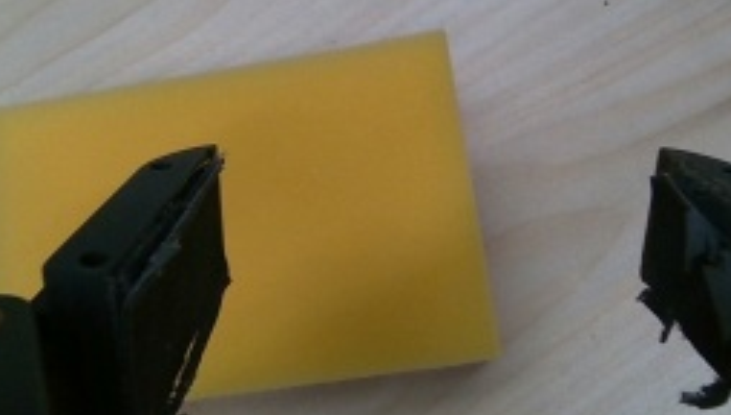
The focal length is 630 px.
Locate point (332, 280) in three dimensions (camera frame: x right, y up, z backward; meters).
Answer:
(-0.007, -0.015, -0.128)

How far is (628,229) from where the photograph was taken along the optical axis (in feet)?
0.504

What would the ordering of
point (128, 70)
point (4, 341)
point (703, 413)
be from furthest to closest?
1. point (128, 70)
2. point (703, 413)
3. point (4, 341)

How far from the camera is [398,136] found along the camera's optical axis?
130 mm

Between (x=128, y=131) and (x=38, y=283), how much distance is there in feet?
0.120

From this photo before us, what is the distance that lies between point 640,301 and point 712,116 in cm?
5.1

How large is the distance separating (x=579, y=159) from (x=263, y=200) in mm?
81

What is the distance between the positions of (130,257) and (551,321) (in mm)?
110

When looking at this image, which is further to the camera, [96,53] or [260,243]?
[96,53]

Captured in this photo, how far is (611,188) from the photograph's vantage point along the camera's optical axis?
15.5 cm

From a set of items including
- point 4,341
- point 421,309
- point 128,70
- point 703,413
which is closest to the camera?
point 4,341

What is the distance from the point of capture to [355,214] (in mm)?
129

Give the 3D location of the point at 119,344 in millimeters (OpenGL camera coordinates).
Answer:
(-26, -14, -69)

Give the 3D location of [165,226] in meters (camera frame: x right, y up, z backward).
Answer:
(-0.025, -0.002, -0.080)

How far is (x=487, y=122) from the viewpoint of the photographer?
0.528 ft

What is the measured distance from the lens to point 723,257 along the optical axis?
0.263ft

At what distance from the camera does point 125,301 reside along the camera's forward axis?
0.068 m

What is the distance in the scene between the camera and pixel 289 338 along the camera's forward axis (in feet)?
0.419

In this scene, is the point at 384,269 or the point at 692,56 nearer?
the point at 384,269

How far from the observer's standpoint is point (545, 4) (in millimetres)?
163

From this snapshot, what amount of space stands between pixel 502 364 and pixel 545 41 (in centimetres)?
8.3

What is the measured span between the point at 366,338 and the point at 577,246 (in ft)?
0.201
